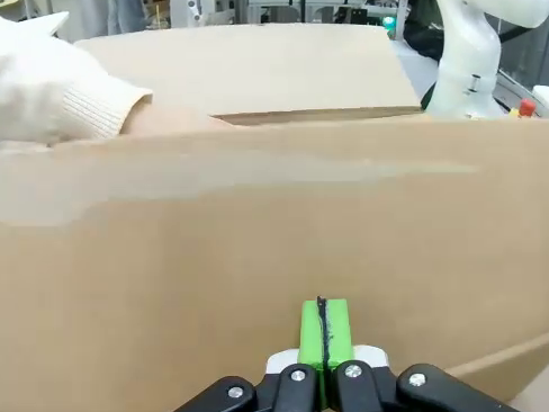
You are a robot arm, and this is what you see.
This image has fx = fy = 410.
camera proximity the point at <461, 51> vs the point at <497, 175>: The point at <497, 175>.
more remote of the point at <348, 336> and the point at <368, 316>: The point at <368, 316>.
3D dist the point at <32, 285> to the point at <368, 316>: 14.1 cm.
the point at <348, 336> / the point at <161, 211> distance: 8.3 cm.
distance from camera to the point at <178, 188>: 15.3 cm.
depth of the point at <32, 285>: 14.5 cm.
